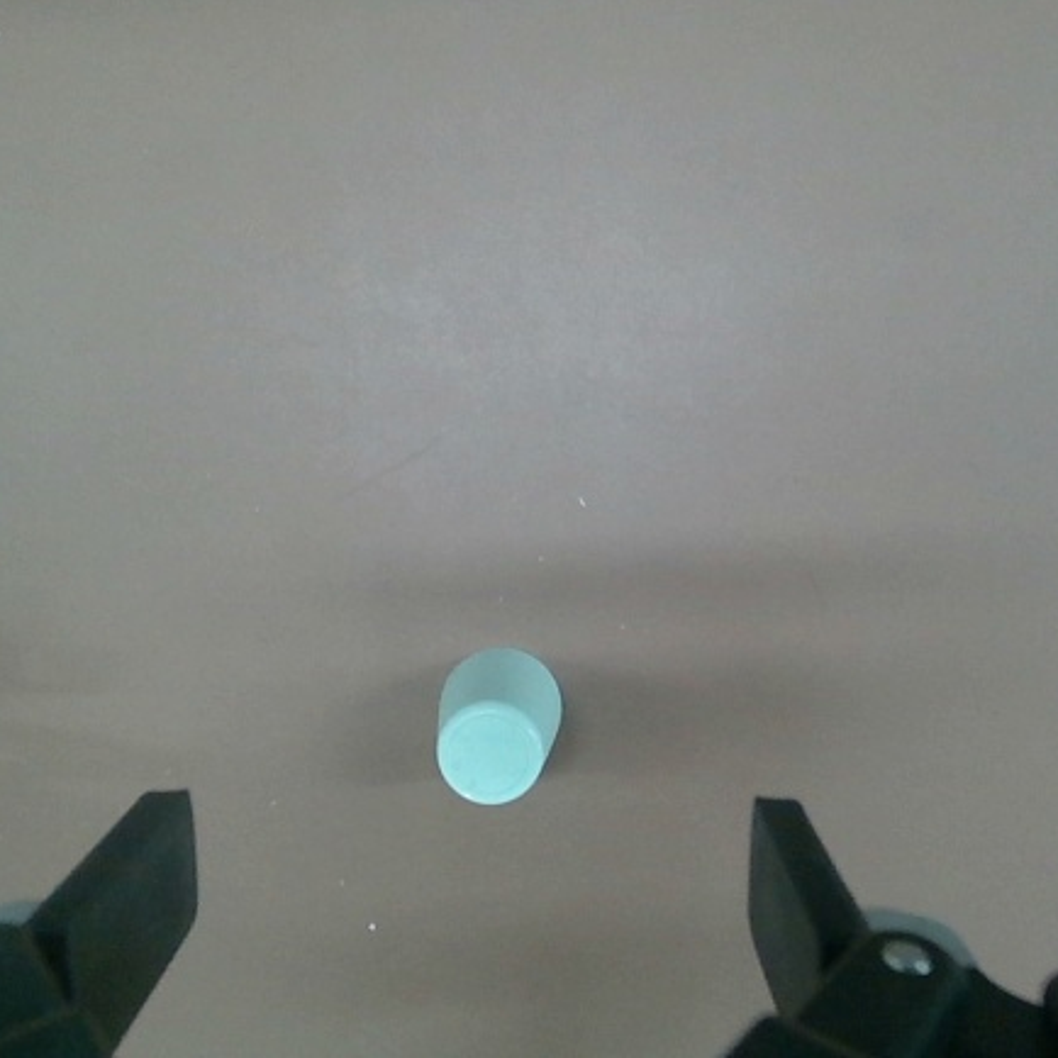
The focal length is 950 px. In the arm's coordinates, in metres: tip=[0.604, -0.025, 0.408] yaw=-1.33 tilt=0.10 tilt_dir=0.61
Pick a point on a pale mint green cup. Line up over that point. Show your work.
Pale mint green cup: pixel (500, 725)
Going straight down, the gripper lands at: (544, 556)
Offset right in the picture ≈ -0.022 m
Offset up in the picture ≈ -0.081 m
Picture right, in the arm's axes = (cos(yaw), sin(yaw)) = (cos(-1.33), sin(-1.33)) = (0.238, -0.971)
Picture up, in the arm's axes = (-sin(yaw), cos(yaw)) = (0.971, 0.238)
Move = offset right × picture right + offset up × picture up = -0.022 × (0.238, -0.971) + (-0.081) × (0.971, 0.238) = (-0.084, 0.002) m
Goal = tip + move = (0.604, -0.025) + (-0.084, 0.002) = (0.520, -0.023) m
Distance to move = √((-0.084)² + 0.002²) = 0.084 m
Already lined up (within 0.02 m)? 0.084 ≥ 0.02, so no
